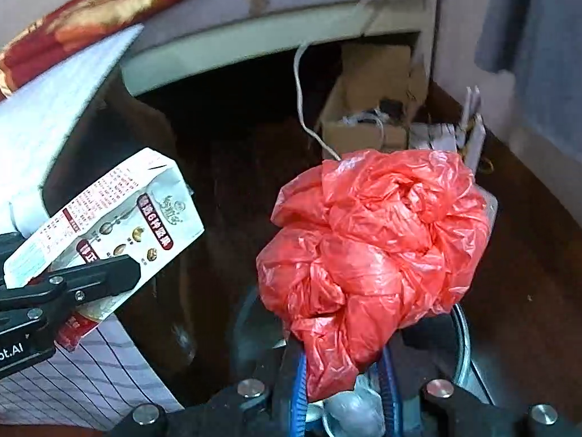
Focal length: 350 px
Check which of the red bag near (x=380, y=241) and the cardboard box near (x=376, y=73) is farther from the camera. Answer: The cardboard box.
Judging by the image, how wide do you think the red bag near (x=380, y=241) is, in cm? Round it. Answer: Around 8 centimetres.
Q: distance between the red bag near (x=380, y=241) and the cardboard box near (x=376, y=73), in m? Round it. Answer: Around 0.92 metres.
